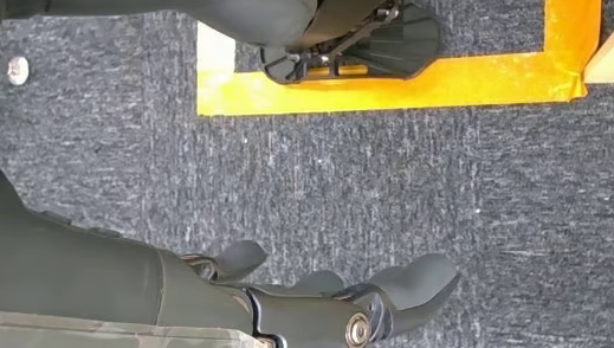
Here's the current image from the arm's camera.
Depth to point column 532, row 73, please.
I'd say 645 millimeters.

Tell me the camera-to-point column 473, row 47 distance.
The depth is 671 millimeters.

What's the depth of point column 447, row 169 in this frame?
Approximately 679 millimeters.

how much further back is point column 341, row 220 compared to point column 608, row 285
Roughly 113 millimeters farther from the camera.

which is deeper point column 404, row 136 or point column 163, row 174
Point column 163, row 174 is further.

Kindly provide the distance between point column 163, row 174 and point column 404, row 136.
Roughly 391 millimeters.

